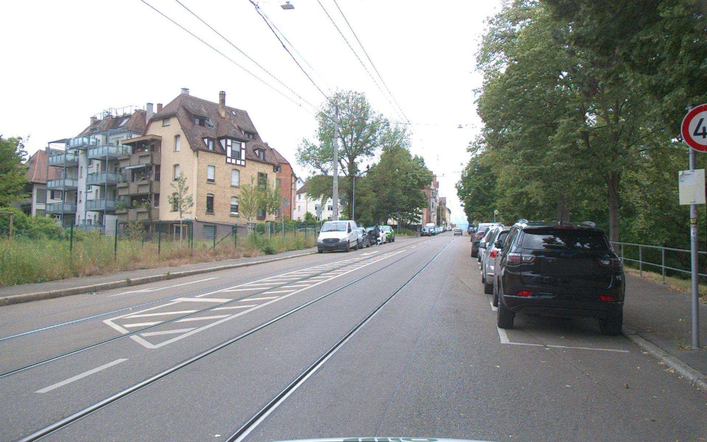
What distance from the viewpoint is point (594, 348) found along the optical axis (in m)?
7.72

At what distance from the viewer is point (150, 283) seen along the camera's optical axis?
16741 millimetres

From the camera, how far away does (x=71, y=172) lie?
79.3 metres

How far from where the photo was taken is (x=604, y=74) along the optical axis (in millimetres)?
13768

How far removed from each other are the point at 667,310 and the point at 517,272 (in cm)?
411

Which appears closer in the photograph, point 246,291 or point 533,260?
point 533,260

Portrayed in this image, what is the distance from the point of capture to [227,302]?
11854 millimetres

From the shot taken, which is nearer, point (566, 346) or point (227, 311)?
point (566, 346)

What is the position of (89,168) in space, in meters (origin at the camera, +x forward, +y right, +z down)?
(74.98, -33.98, -5.85)

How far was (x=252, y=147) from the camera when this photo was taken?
231 ft

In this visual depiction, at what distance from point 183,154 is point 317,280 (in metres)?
50.8

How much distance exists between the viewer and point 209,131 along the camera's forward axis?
66392 mm

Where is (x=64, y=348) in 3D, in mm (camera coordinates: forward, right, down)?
(7401, -3661, 1559)

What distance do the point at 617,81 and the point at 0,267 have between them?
15155 mm

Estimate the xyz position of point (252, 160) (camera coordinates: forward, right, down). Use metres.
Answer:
(68.61, -12.36, -6.22)

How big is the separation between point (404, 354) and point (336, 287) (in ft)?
24.7

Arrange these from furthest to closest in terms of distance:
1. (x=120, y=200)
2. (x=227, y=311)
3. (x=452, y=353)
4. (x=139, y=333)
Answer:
1. (x=120, y=200)
2. (x=227, y=311)
3. (x=139, y=333)
4. (x=452, y=353)

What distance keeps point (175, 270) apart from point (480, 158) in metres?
19.0

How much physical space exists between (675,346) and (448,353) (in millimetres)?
2996

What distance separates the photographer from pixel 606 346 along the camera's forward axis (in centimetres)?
791

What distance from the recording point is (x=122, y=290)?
15.0 m

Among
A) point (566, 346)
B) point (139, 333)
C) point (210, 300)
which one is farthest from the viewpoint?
point (210, 300)

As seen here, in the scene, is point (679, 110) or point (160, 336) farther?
point (679, 110)
